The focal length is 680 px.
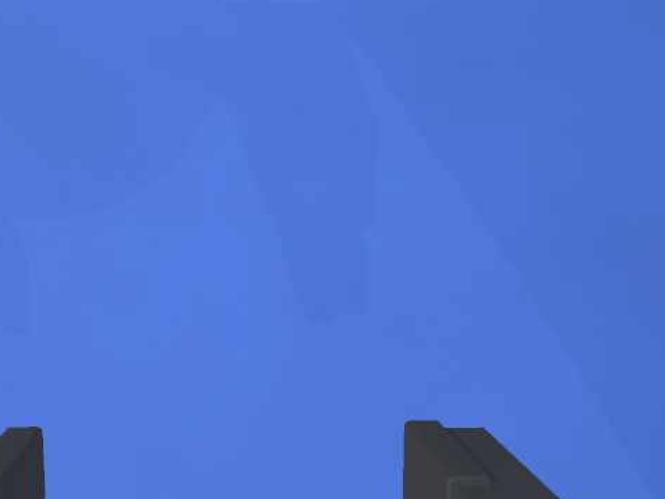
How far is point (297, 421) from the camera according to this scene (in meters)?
0.184

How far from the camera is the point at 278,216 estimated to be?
0.591 ft

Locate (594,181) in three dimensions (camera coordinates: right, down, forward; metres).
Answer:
(0.070, -0.018, 0.196)

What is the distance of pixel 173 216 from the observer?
175mm

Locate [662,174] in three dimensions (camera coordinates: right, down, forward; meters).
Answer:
(0.089, -0.020, 0.200)

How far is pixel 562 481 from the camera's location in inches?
7.85

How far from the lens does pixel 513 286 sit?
0.194m

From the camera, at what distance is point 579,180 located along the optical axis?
19.5 centimetres

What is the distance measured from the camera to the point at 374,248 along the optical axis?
186mm

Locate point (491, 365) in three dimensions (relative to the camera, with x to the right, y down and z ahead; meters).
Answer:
(0.043, 0.032, 0.194)

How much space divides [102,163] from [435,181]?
88 mm

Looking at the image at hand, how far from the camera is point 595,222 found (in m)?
0.197

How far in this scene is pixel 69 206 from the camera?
169 mm
